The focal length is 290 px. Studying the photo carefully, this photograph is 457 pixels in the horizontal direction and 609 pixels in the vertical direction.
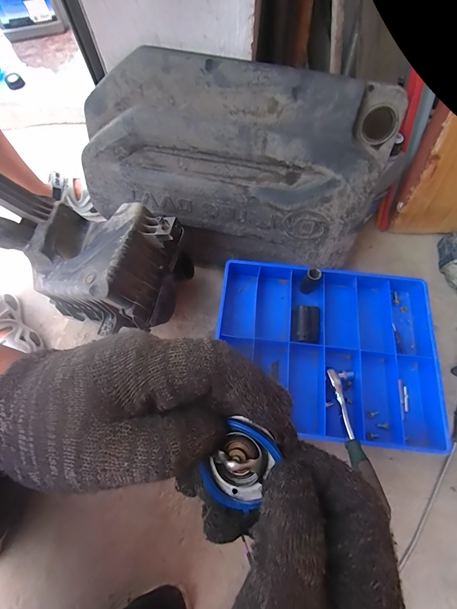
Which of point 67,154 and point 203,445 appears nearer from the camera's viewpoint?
point 203,445

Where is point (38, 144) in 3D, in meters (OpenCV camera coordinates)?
(-0.711, -0.601, 1.074)

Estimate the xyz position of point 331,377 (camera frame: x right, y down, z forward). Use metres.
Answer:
(0.206, 0.145, 0.573)

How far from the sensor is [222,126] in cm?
49.2

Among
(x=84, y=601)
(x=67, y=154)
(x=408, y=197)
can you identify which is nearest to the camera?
(x=84, y=601)

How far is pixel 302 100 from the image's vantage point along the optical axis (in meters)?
0.477

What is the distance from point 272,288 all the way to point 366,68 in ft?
1.637

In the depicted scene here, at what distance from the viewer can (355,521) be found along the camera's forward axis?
13.3cm

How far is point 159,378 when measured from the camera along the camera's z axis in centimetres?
13.1

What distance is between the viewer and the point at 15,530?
508 mm

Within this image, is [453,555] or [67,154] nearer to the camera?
[453,555]

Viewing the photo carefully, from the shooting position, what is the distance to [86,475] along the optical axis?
0.125 m

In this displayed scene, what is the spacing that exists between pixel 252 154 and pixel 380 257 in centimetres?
41.7

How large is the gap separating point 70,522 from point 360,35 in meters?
1.076

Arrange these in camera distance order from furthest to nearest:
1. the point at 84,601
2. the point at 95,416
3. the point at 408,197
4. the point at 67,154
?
the point at 67,154 > the point at 408,197 > the point at 84,601 > the point at 95,416

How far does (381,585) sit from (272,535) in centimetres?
4.9

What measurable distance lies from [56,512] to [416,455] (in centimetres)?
68.3

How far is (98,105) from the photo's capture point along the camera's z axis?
52.1 cm

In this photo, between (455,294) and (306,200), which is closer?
(306,200)

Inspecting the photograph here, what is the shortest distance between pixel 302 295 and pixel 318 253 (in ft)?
0.352

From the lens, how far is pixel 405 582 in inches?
19.13

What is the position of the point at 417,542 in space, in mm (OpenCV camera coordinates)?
(331, 417, 502)

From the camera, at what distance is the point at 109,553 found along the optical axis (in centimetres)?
50.1
